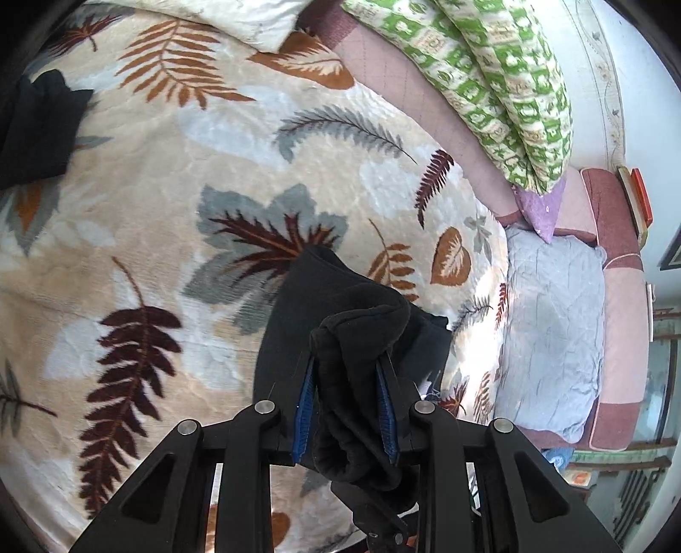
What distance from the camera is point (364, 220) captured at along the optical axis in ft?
0.976

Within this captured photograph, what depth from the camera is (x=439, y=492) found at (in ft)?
0.146

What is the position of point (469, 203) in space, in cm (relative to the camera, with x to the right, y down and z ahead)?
(28.7, -20.3, 52.9)

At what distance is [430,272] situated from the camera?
38.6 cm

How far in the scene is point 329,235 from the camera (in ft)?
0.861

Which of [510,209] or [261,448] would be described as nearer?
[261,448]

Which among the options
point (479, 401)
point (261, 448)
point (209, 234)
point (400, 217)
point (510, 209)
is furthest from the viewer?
point (510, 209)

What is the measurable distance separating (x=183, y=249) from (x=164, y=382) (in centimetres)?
9.9

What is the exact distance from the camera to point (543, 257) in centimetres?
59.7

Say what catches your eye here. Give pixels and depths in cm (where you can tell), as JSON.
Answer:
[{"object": "pink mattress", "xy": [426, 98], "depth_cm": 34.9}, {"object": "pale blue cushion", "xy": [553, 332], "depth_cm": 54.7}, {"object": "leaf-patterned blanket", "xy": [170, 213], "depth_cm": 15.9}, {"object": "black pants", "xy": [341, 298]}]

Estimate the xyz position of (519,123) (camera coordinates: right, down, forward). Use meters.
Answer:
(0.261, -0.251, 0.263)

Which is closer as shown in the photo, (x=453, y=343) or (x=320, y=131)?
(x=320, y=131)

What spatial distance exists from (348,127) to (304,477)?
0.410 meters

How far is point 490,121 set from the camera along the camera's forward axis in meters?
0.315

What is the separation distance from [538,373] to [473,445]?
697 mm

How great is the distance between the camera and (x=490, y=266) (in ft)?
1.894

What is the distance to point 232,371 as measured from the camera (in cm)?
18.4

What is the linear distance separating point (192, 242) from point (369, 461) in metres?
0.184
